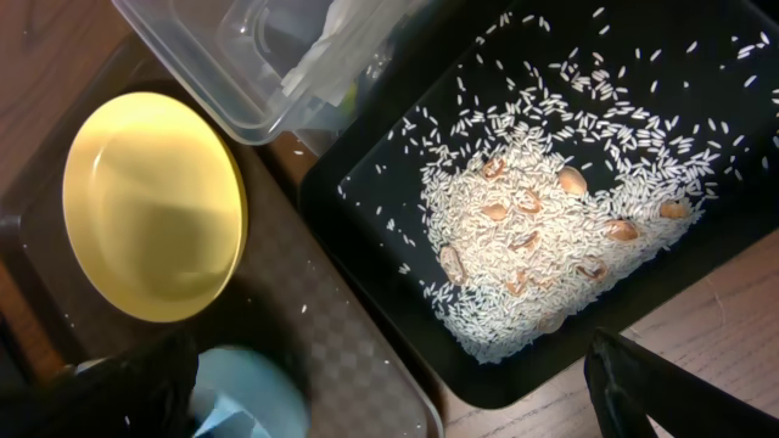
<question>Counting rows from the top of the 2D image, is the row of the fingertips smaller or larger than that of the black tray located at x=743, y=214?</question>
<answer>larger</answer>
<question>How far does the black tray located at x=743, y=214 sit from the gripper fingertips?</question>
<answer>22.8 cm</answer>
